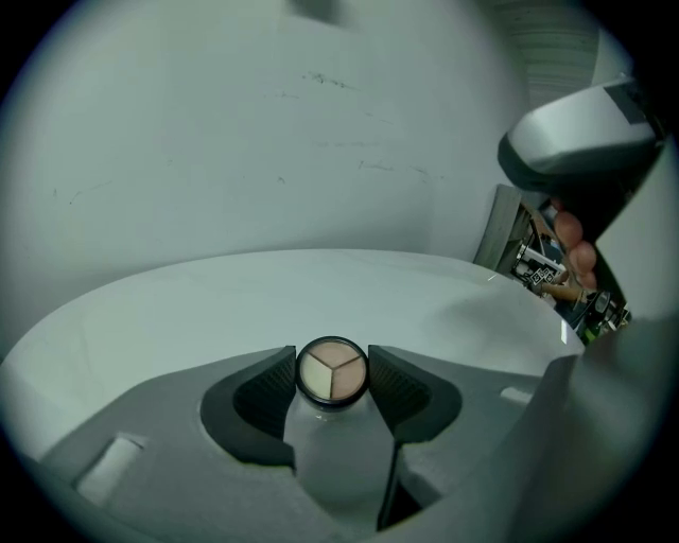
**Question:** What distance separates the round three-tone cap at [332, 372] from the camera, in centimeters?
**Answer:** Around 9.6 centimeters.

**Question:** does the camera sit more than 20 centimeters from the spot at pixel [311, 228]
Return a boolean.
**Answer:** true

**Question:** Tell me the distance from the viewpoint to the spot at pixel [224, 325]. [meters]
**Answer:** 0.139 meters, roughly.

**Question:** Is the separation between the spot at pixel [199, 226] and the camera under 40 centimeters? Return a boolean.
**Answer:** true

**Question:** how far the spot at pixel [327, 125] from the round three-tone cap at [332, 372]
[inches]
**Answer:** About 13.9 inches apart.

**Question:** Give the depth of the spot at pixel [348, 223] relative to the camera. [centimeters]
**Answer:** That's 34.2 centimeters.

